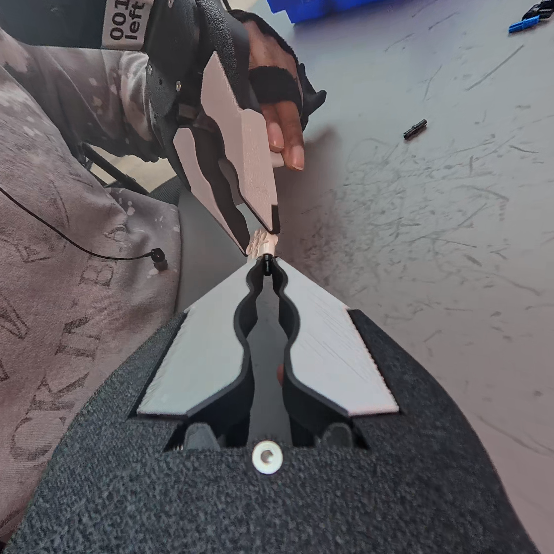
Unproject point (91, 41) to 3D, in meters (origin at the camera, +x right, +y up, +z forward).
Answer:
(-0.111, 0.140, 0.162)

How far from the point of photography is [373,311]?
0.524 feet

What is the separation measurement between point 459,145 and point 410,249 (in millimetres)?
83

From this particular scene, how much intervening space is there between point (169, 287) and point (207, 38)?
0.594ft

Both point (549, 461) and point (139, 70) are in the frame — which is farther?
point (139, 70)

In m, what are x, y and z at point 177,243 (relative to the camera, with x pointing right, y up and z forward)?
(-0.106, 0.034, 0.281)

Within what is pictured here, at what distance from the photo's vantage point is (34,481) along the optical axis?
14.9cm

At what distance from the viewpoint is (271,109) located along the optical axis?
17.1 centimetres

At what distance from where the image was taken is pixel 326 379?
0.232 ft

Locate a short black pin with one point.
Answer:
[267,265]

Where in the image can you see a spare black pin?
[415, 129]

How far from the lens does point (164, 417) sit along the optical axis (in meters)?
0.061

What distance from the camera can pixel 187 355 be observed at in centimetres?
7.7

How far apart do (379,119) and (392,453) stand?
9.95 inches

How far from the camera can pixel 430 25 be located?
0.257 metres

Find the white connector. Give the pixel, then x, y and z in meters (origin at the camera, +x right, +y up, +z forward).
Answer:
(264, 242), at (-0.008, 0.019, 0.154)

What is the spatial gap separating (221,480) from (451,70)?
30.0 cm

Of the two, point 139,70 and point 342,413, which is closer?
point 342,413

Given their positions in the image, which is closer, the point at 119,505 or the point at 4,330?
the point at 119,505

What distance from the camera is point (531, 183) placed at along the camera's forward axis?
0.499 feet
